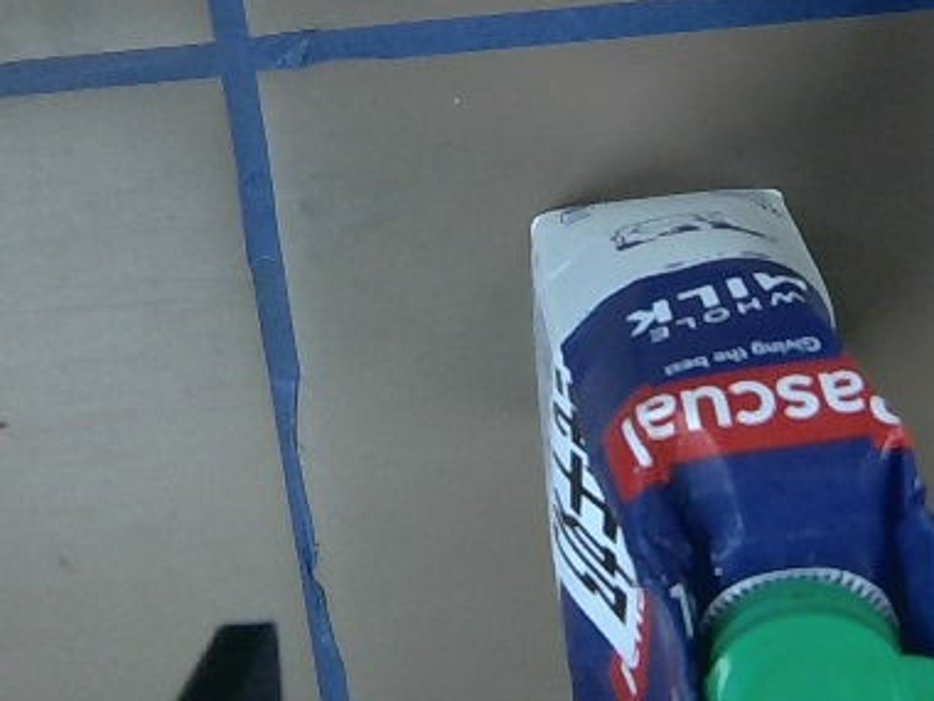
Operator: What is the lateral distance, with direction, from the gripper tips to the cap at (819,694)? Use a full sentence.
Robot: Taken left-right from the claw, the cap at (819,694) is located 2.9cm to the right.
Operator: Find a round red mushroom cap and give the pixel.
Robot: I'd need a view that shows the round red mushroom cap, and this one doesn't.
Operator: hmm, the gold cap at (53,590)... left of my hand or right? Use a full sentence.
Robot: I don't see a gold cap.
